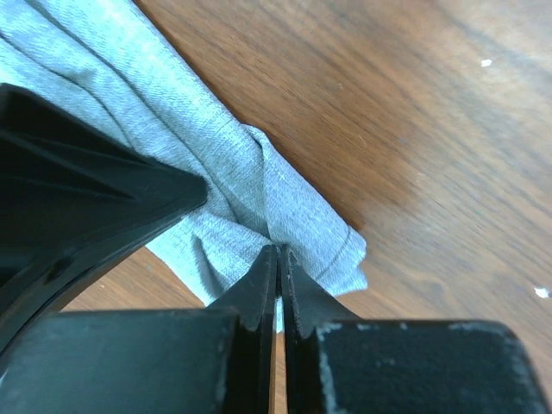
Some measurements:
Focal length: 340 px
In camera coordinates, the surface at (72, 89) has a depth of 15.0 centimeters.
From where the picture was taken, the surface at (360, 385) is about 3.0 centimeters away.
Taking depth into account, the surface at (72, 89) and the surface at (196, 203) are 7.6 centimeters apart.
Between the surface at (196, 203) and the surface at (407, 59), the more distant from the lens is the surface at (196, 203).
